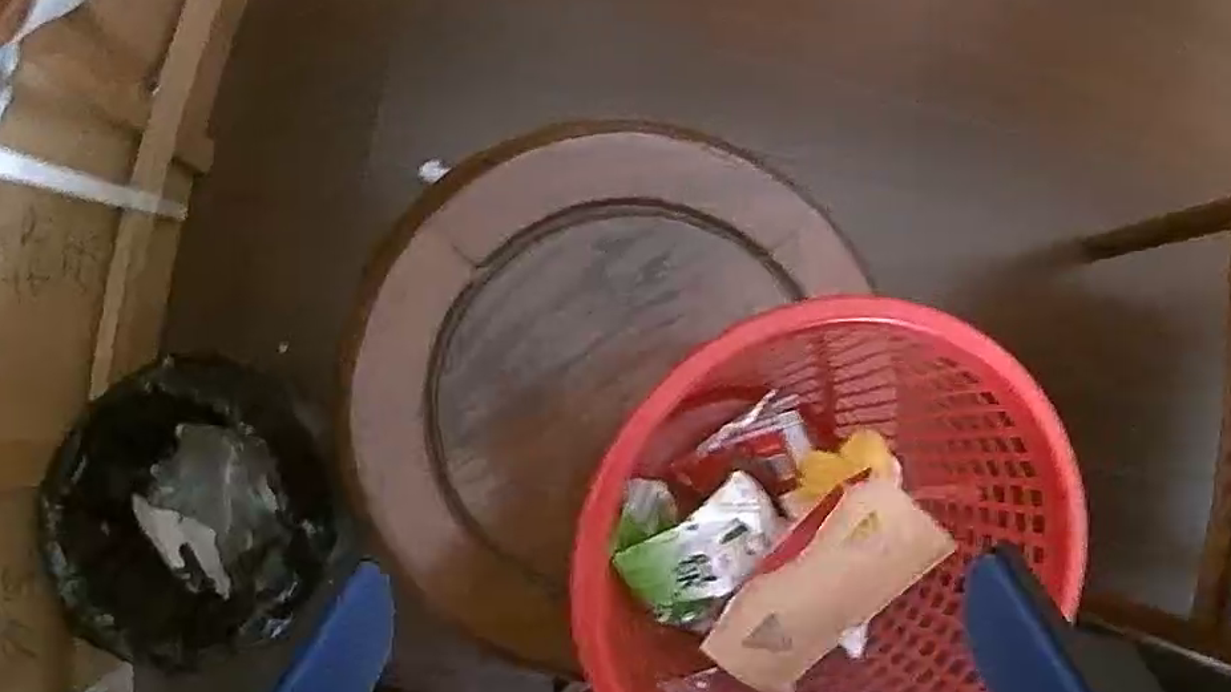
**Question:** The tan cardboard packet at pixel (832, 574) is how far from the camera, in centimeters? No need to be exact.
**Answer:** 37

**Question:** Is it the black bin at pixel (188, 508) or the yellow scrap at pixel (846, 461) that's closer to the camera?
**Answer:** yellow scrap

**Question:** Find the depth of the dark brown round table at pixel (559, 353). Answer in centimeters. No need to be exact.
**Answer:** 46

